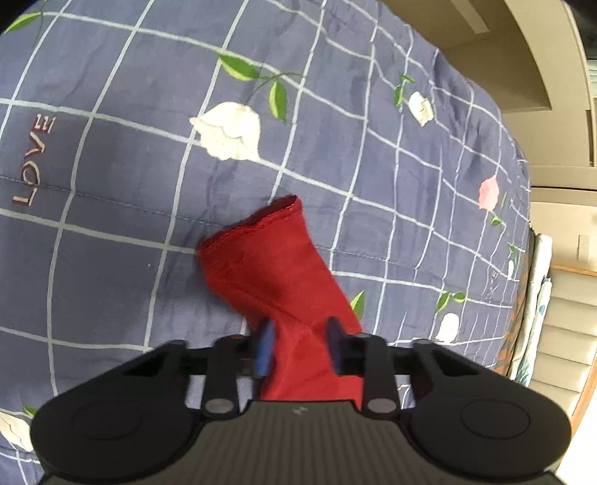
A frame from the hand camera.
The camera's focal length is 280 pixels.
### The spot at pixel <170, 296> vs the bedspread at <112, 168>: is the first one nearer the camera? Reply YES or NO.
NO.

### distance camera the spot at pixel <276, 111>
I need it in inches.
7.2 in.

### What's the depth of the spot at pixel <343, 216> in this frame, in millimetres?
235 mm.

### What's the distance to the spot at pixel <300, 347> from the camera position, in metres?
0.209 m.

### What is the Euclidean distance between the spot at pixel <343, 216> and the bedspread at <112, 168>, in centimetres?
18.2 cm.

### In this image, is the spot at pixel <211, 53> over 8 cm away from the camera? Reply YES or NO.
YES.

